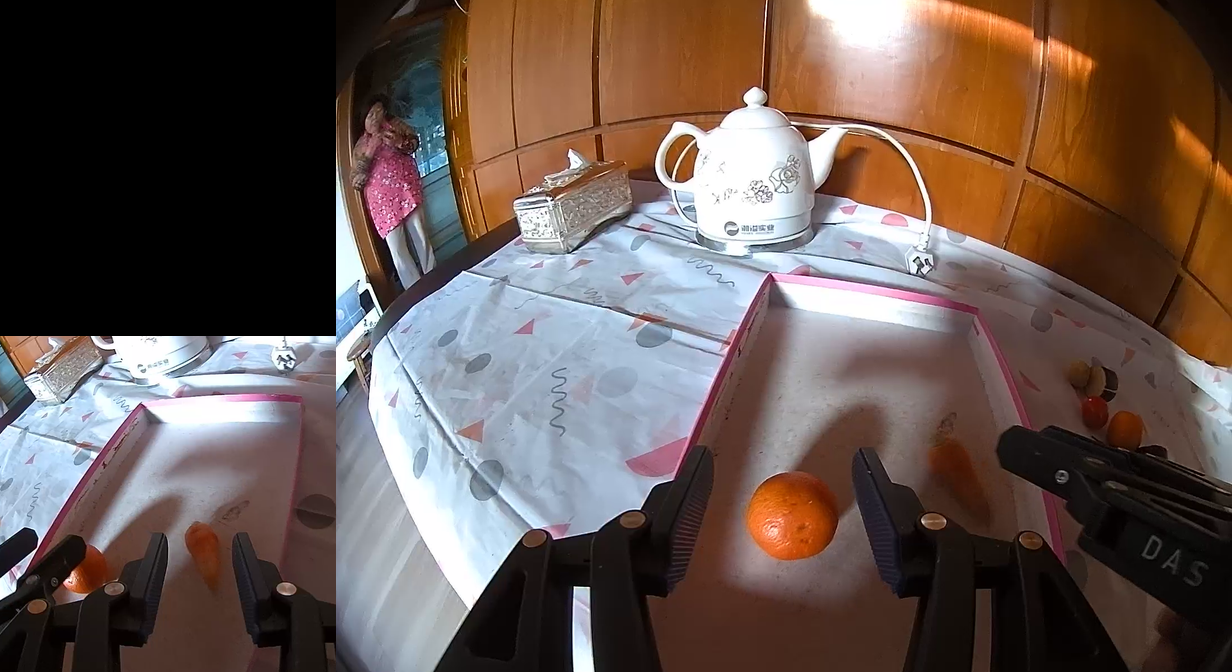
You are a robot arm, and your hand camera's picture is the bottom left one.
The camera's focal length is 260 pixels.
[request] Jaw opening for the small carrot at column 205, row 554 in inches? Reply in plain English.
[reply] It's about 0.8 inches across.
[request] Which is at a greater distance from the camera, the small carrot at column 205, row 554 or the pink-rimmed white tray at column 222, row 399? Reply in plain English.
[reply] The pink-rimmed white tray is farther.
